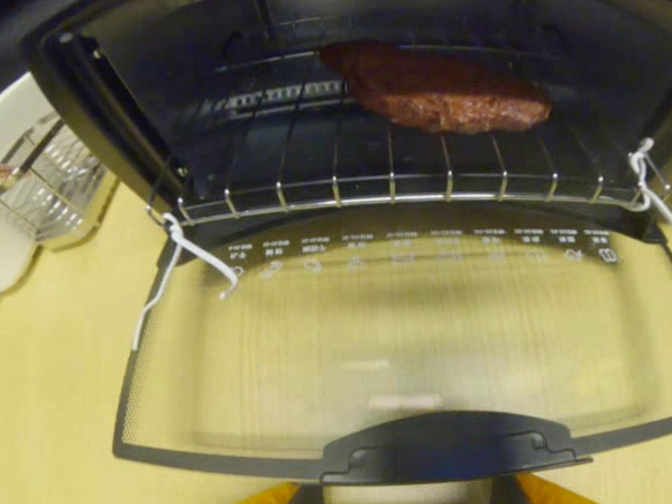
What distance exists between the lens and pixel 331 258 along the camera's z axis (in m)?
0.208

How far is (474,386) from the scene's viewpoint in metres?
0.154

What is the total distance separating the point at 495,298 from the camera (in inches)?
6.98

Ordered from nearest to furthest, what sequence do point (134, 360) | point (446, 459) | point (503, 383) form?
point (446, 459), point (503, 383), point (134, 360)

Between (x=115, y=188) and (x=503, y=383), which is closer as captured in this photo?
(x=503, y=383)

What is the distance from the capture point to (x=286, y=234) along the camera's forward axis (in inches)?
8.83

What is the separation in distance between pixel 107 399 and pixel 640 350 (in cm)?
32.4

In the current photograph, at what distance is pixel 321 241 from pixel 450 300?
84mm

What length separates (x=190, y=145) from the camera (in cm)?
19.7

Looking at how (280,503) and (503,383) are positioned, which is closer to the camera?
(280,503)

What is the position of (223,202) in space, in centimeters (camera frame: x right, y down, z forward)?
(-5.8, -3.0, 18.4)

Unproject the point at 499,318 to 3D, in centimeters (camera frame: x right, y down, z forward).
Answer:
(8.3, 3.7, 17.1)

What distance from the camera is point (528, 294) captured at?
0.175 m

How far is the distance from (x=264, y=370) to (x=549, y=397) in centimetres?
14.6

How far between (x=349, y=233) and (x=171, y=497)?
20.3 cm

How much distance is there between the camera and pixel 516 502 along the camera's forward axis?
0.088 meters

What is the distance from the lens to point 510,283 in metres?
0.181

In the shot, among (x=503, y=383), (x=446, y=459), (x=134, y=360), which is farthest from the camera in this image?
(x=134, y=360)

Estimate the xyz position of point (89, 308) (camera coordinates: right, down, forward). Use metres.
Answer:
(-0.189, 0.036, 0.231)

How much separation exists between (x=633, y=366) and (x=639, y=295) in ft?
0.164

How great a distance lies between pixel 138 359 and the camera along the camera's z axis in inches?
7.80

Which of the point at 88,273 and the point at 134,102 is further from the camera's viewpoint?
the point at 88,273

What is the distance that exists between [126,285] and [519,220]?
0.865 ft
